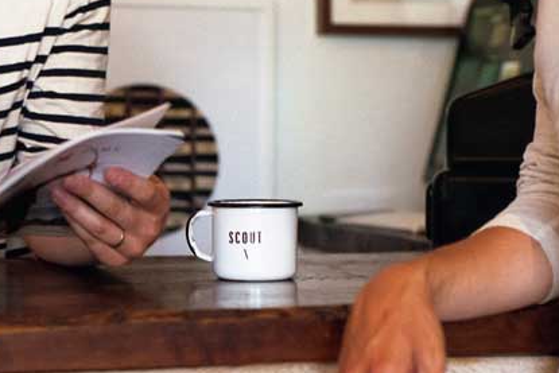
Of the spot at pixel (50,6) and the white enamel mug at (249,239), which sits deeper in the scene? It's the spot at pixel (50,6).
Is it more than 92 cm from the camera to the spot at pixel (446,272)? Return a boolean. True
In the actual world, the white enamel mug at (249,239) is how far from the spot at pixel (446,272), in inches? Best guess: 12.7 in.
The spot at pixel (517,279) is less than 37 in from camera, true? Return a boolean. False
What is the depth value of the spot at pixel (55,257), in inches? Estimated at 90.8 in.
